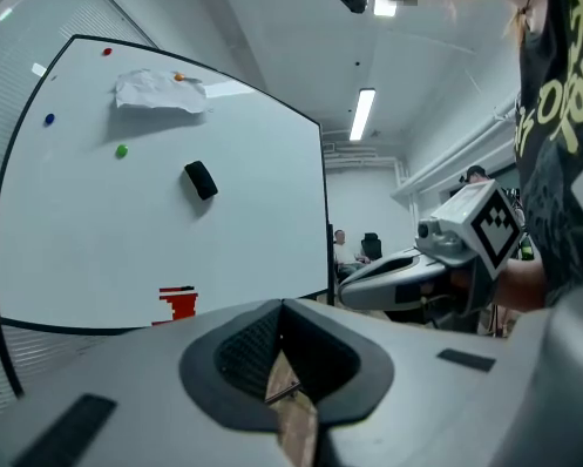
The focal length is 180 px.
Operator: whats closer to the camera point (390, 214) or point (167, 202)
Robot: point (167, 202)
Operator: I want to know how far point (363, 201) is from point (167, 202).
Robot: 3.63 m
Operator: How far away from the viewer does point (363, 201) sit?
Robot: 3.48 m
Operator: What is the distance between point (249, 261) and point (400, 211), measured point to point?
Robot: 3.73 m
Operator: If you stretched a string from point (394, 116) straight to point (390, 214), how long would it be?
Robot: 1.90 m
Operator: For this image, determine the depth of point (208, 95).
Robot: 0.45 m
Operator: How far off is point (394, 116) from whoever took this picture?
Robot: 2.66 m
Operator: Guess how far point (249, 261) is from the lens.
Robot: 0.54 m
